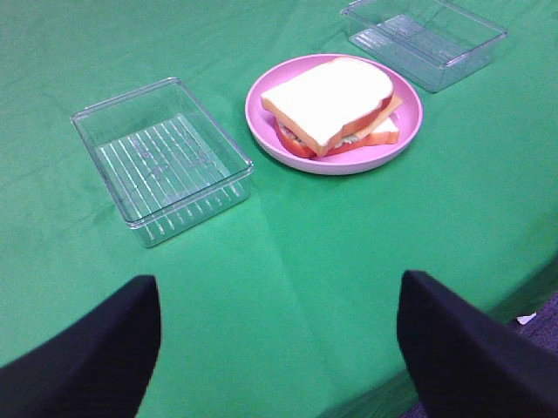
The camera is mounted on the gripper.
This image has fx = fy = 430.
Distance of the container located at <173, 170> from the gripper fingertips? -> About 39.6 cm.
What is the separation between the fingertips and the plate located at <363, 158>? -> My estimate: 38.8 cm.
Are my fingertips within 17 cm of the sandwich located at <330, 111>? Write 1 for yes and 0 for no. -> 0
